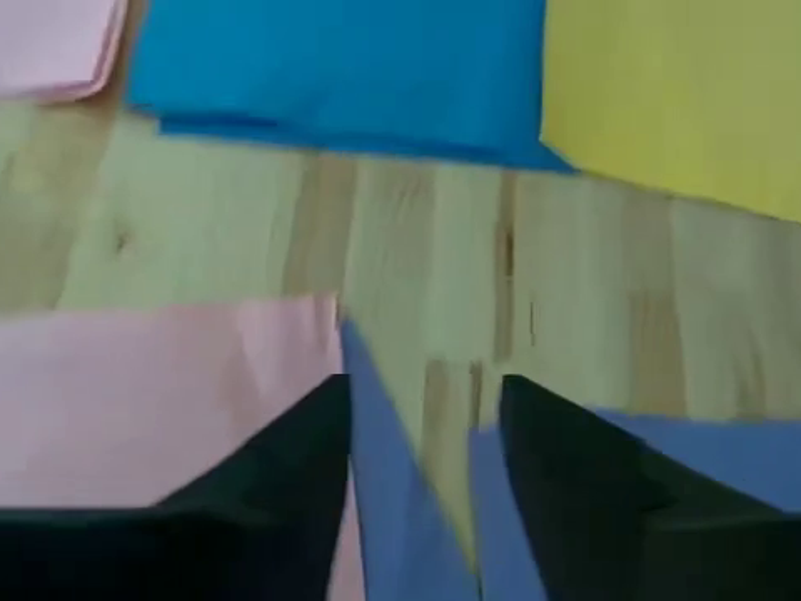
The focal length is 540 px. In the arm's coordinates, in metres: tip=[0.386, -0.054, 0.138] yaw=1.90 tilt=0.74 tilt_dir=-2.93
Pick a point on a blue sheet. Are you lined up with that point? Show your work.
Blue sheet: at (386, 75)
Where the gripper would land, going straight down: (364, 466)
Error right in the image ≈ 0.011 m
Error up in the image ≈ 0.217 m
Image right, in the arm's axes = (cos(yaw), sin(yaw)) = (cos(1.90), sin(1.90)) = (-0.323, 0.946)
Image up, in the arm's axes = (-sin(yaw), cos(yaw)) = (-0.946, -0.323)
Move = error right × image right + error up × image up = 0.011 × (-0.323, 0.946) + 0.217 × (-0.946, -0.323) = (-0.209, -0.060) m
New position = tip + move = (0.386, -0.054) + (-0.209, -0.060) = (0.177, -0.114) m
Length of the move = √((-0.209)² + (-0.060)²) = 0.217 m
Lined up (within 0.02 m)? 0.217 ≥ 0.02, so no
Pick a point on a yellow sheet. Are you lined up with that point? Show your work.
Yellow sheet: at (720, 99)
Where the gripper would land, going straight down: (364, 466)
Error right in the image ≈ 0.223 m
Error up in the image ≈ 0.223 m
Image right, in the arm's axes = (cos(yaw), sin(yaw)) = (cos(1.90), sin(1.90)) = (-0.323, 0.946)
Image up, in the arm's axes = (-sin(yaw), cos(yaw)) = (-0.946, -0.323)
Move = error right × image right + error up × image up = 0.223 × (-0.323, 0.946) + 0.223 × (-0.946, -0.323) = (-0.283, 0.139) m
New position = tip + move = (0.386, -0.054) + (-0.283, 0.139) = (0.103, 0.085) m
Length of the move = √((-0.283)² + 0.139²) = 0.315 m
Lined up (within 0.02 m)? 0.315 ≥ 0.02, so no
